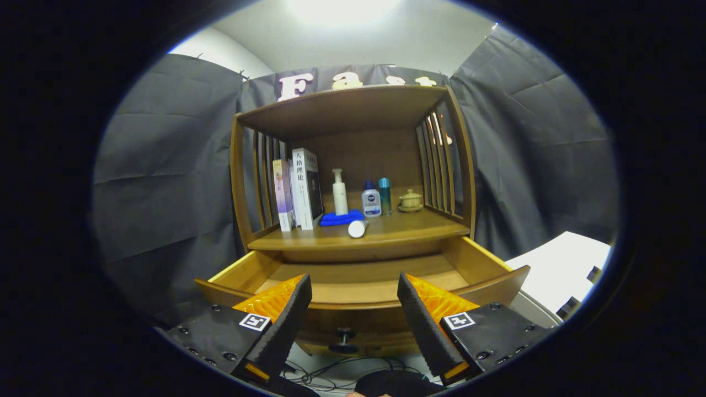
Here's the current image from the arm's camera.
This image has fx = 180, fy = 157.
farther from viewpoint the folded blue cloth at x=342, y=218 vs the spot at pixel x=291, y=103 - the folded blue cloth at x=342, y=218
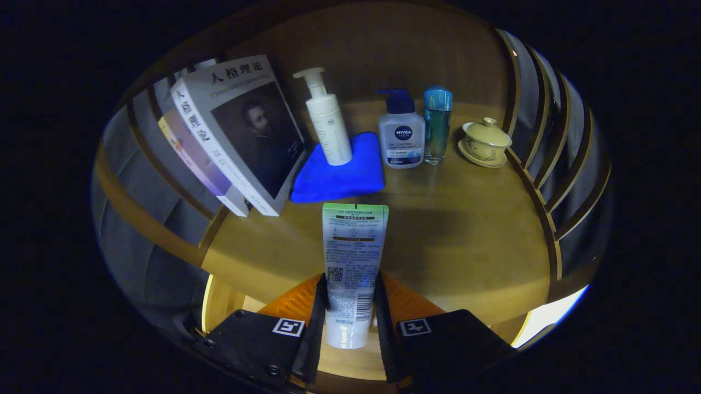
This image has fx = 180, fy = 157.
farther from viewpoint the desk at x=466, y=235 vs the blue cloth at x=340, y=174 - the blue cloth
